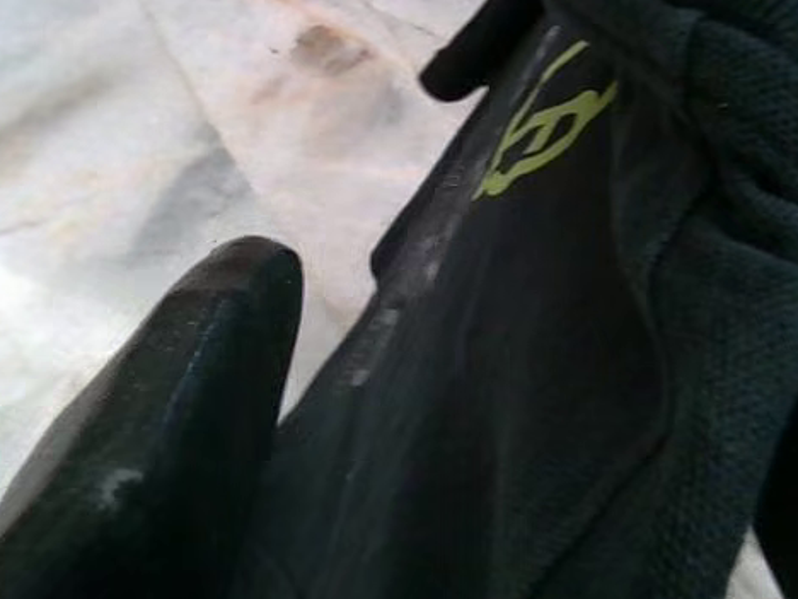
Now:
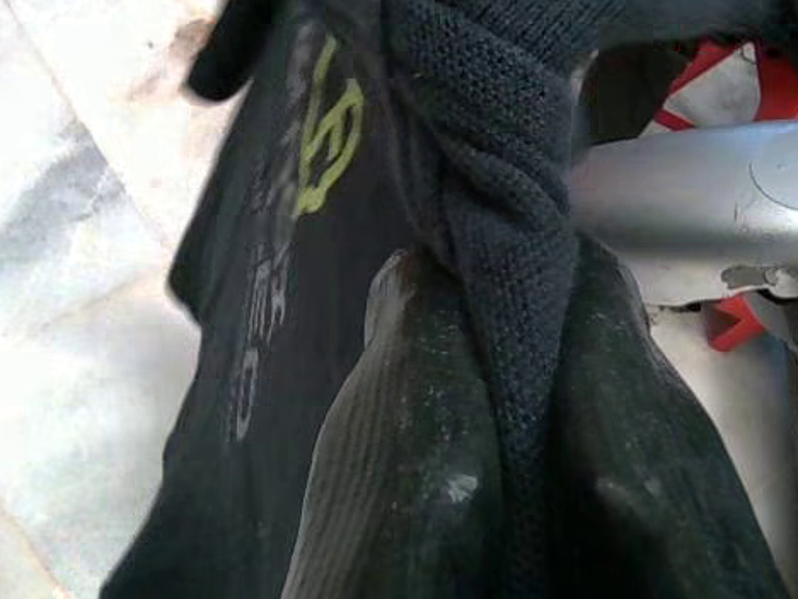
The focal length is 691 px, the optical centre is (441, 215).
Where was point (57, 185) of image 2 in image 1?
[191, 184]
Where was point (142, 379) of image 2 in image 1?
hidden
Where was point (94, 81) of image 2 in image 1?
[224, 86]
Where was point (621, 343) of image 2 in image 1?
on the gripper
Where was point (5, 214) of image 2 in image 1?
[147, 210]
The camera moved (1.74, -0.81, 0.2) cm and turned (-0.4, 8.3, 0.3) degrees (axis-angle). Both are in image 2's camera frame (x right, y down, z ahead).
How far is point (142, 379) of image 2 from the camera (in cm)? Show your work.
Same point in image 1: hidden, so can't triangulate
Depth ≈ 76.3 cm
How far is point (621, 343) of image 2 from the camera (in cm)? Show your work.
Same point in image 1: it moves with the camera, so can't triangulate
Depth ≈ 6.4 cm
